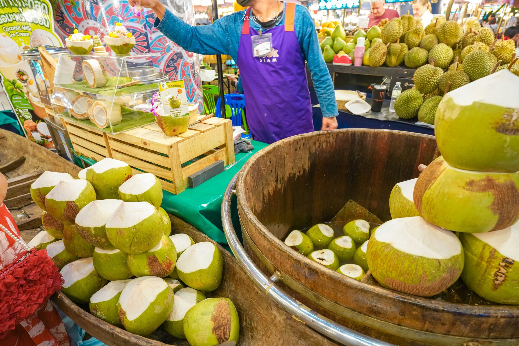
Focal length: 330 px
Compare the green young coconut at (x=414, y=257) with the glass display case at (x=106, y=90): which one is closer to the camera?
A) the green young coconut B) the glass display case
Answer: A)
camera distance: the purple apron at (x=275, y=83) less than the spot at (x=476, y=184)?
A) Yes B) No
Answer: B)
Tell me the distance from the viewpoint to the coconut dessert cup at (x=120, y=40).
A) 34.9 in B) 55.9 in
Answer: B)
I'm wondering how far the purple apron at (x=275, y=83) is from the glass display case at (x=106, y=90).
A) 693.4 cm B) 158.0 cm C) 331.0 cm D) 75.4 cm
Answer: D)
